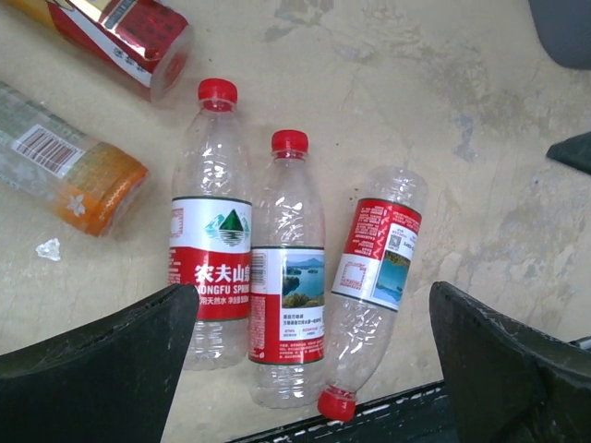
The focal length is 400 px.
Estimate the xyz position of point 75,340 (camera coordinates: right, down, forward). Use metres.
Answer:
(-0.049, 0.027, 0.093)

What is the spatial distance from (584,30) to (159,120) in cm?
50.1

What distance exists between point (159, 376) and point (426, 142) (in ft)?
1.279

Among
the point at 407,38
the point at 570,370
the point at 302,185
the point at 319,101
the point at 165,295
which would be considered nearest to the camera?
the point at 570,370

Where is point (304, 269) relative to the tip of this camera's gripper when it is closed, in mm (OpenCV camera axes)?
(1, 12, 165)

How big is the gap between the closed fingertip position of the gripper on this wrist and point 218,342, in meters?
0.167

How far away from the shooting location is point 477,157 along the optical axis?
0.453 metres

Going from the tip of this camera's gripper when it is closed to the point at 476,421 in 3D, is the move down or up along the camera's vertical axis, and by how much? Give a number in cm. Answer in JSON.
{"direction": "down", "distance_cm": 2.7}

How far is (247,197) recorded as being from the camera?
32.0 centimetres

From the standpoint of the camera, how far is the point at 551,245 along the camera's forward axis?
472 mm

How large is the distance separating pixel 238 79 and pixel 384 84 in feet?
0.517

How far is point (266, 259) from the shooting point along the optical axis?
0.315 metres

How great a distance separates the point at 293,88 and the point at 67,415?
1.185ft

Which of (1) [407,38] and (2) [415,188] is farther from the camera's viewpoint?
(1) [407,38]

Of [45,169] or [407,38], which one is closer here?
[45,169]

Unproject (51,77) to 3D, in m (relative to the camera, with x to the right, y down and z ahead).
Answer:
(-0.195, -0.116, 0.337)

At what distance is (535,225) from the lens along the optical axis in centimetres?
46.9

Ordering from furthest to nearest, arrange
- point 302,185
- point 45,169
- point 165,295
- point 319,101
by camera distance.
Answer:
point 319,101 > point 302,185 > point 45,169 > point 165,295

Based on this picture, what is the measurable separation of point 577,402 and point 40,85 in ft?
1.294

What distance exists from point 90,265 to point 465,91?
1.417ft

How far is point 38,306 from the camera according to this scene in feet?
1.041

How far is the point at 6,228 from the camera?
317 mm

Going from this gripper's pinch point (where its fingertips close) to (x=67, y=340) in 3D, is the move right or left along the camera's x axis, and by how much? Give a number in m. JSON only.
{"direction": "left", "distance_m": 0.057}

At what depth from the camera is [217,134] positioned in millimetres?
318

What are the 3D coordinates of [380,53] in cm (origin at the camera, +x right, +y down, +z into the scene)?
(9.4, -18.3, 42.9)

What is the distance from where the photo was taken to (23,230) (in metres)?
0.320

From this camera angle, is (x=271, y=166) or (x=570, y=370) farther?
(x=271, y=166)
